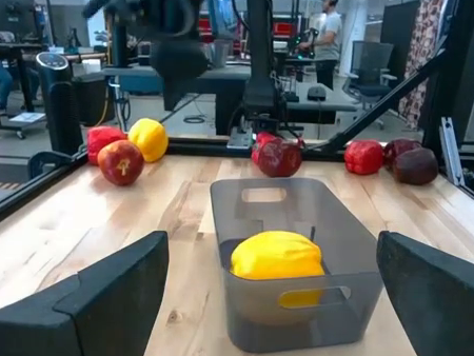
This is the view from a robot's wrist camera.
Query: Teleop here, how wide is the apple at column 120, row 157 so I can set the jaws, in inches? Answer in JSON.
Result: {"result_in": 3}
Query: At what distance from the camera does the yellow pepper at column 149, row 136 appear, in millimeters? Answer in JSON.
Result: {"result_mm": 690}
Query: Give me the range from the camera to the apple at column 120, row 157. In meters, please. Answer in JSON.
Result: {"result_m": 0.57}
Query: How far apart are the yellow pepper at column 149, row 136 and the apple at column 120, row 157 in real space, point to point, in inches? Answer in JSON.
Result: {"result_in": 5}
